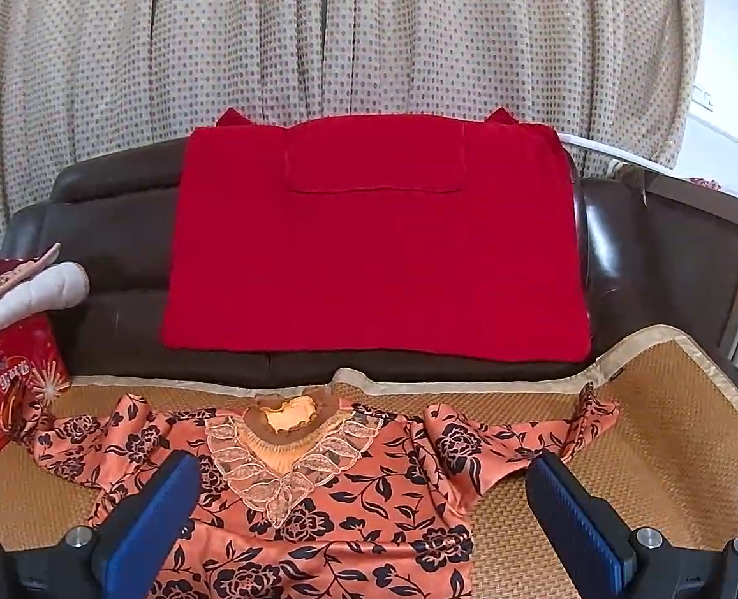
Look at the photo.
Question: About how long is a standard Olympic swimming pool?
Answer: An Olympic swimming pool is 50 metres long.

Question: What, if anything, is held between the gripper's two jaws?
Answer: The jaws are wide open and aren't gripping anything.

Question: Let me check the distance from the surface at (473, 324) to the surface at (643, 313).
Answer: 18.6 inches

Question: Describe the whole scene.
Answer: A floral orange and black garment with a lacy neckline is spread out on a woven mat in front of a dark brown sofa. A bright red cloth is draped over the sofa's back, with patterned curtains hanging behind it. The two jaws of a gripper reach in from the bottom, and some red packaging and a white object sit at the left edge.

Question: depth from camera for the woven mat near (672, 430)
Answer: 19.8 inches

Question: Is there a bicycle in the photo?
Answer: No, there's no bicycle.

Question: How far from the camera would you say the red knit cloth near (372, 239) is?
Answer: 30.2 inches

